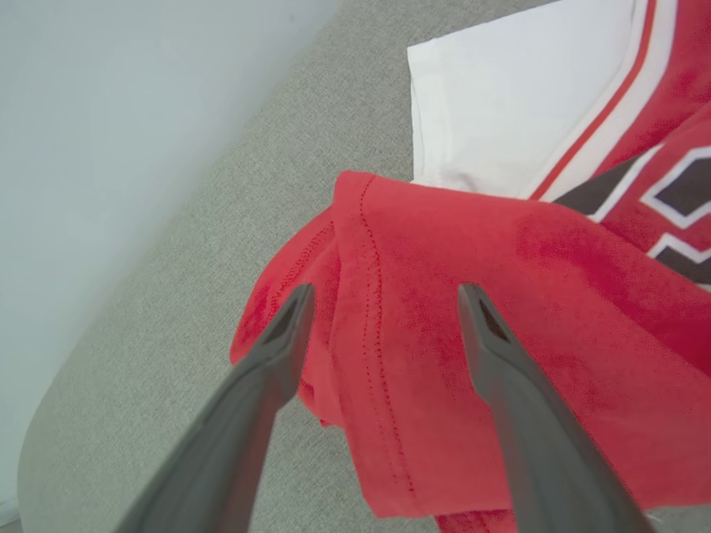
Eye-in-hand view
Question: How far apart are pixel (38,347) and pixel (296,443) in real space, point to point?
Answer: 436 millimetres

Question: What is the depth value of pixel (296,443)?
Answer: 194 millimetres

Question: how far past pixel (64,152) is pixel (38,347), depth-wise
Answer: 135 millimetres

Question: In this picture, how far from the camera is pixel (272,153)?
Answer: 252 millimetres

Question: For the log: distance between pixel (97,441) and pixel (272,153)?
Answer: 258 millimetres

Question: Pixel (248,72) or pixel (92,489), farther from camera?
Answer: pixel (248,72)

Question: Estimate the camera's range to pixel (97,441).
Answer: 289 millimetres

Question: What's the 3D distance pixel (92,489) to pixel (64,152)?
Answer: 274 millimetres

